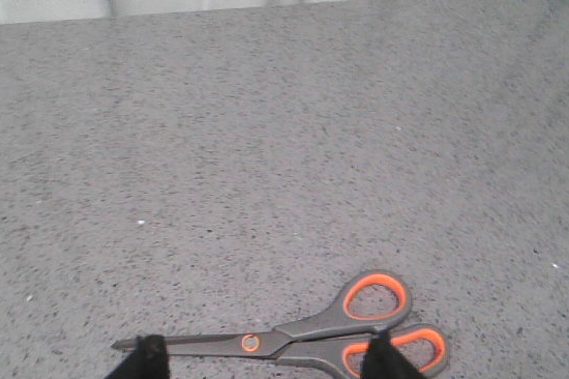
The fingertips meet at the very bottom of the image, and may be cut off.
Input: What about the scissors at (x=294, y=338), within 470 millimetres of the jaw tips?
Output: Yep.
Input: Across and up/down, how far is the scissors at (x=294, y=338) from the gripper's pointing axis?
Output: Right by 18 millimetres and down by 100 millimetres.
